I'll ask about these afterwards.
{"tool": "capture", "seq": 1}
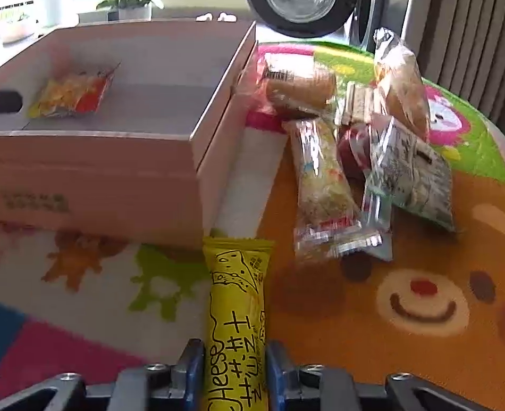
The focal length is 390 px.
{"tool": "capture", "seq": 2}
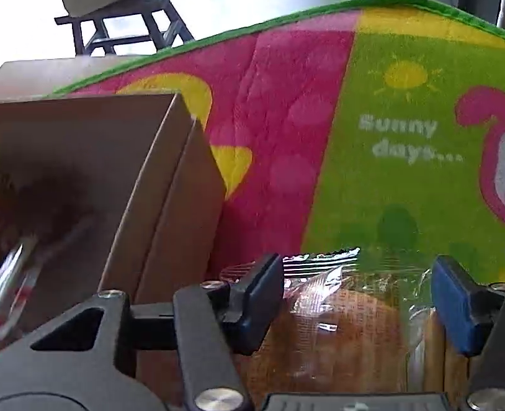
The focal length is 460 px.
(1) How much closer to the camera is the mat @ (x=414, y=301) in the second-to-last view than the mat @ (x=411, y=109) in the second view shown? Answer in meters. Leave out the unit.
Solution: 0.039
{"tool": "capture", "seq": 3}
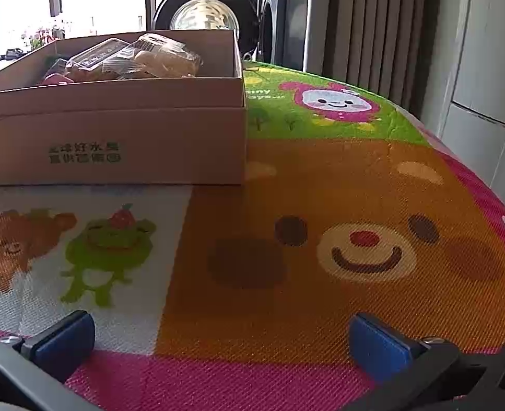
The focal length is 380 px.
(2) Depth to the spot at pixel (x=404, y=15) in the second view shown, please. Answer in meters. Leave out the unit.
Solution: 0.287
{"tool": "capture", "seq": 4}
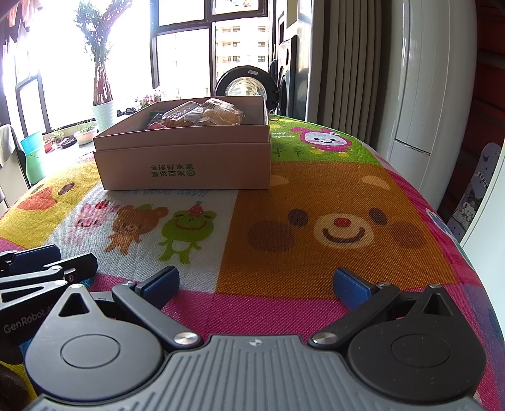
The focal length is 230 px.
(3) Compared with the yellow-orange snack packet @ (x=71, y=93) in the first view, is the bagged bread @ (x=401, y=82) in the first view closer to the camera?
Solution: yes
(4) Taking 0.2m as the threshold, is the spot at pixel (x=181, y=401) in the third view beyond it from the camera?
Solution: no
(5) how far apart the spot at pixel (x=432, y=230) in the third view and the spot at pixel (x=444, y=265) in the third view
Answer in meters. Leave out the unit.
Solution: 0.029
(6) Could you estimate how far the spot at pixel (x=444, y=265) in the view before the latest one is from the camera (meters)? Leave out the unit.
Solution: 0.188
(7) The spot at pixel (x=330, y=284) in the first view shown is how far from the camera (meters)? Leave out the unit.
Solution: 0.202
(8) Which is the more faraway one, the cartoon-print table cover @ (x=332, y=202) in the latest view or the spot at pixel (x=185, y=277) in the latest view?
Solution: cartoon-print table cover @ (x=332, y=202) in the latest view
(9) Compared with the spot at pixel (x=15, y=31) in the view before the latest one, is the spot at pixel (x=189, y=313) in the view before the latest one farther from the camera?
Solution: no
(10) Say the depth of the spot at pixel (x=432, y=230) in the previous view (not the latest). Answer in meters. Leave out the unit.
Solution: 0.212
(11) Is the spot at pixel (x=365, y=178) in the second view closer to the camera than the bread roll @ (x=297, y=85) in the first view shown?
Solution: yes
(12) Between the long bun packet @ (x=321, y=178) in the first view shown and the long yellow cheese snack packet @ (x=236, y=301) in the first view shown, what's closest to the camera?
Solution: long yellow cheese snack packet
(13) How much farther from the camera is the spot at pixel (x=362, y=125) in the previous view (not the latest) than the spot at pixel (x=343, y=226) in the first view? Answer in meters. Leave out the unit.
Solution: 0.120
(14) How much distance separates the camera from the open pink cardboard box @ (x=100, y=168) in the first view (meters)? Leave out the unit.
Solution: 0.178
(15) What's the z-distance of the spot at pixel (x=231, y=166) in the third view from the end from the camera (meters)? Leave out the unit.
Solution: 0.243
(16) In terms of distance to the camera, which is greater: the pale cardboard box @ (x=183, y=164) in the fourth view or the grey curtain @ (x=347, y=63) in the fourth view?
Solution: grey curtain
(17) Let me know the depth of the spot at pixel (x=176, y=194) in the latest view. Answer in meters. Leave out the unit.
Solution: 0.237
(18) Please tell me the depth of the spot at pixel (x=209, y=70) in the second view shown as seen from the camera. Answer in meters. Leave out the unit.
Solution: 0.296
